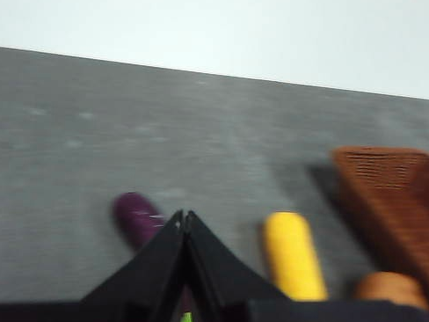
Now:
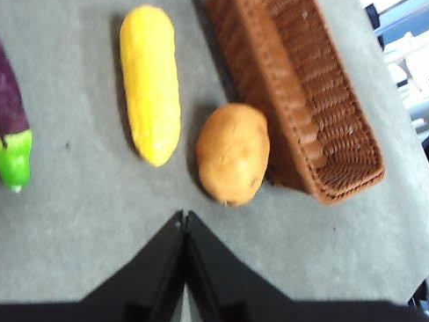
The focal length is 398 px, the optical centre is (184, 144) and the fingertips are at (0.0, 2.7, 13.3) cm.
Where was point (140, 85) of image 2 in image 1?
[278, 268]
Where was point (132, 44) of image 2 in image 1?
[269, 240]
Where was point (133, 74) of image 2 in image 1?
[274, 261]
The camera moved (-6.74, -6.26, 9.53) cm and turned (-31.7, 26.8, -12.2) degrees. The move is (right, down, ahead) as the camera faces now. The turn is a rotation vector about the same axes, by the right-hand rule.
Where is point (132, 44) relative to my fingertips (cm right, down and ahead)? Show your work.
Match in image 1: (269, 240)
Lens distortion: small
Without the rotation = (269, 240) rotated by (31.7, -26.8, 12.2) degrees = (77, 6)
Disparity in x = 77 - 132 = -55 px
Pixels from centre = 77 - 184 = -107 px
Depth = (focal length * move right - pixels from centre * move ahead) / disparity = (398 * (-6.74) - (-107) * 9.53) / (-55) = (-2682.52 - (-1019.71)) / (-55) = -1662.81 / (-55) = 30.2 cm
Right of the camera = (x - centre x) * depth / focal length = (132 - 184) * 30.2 / 398 = -3.9 cm
Down from the camera = (y - centre y) * depth / focal length = (44 - 144) * 30.2 / 398 = -7.6 cm
From the fingertips = (right, down, depth) - fingertips = (-3.9, -7.6, 30.2) - (0.0, 2.7, 13.3) = (-3.9, -10.3, 16.9) cm
Is that point where the fingertips would close? no
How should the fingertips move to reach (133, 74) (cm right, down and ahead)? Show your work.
Match in image 1: (274, 261)
Lens distortion: small
Without the rotation = (274, 261) rotated by (31.7, -26.8, 12.2) degrees = (78, 28)
Disparity in x = 78 - 133 = -55 px
Pixels from centre = 78 - 184 = -106 px
Depth = (focal length * move right - pixels from centre * move ahead) / disparity = (398 * (-6.74) - (-106) * 9.53) / (-55) = (-2682.52 - (-1010.18)) / (-55) = -1672.34 / (-55) = 30.4 cm
Right of the camera = (x - centre x) * depth / focal length = (133 - 184) * 30.4 / 398 = -3.9 cm
Down from the camera = (y - centre y) * depth / focal length = (74 - 144) * 30.4 / 398 = -5.3 cm
From the fingertips = (right, down, depth) - fingertips = (-3.9, -5.3, 30.4) - (0.0, 2.7, 13.3) = (-3.9, -8.0, 17.1) cm
Is that point where the fingertips would close? no
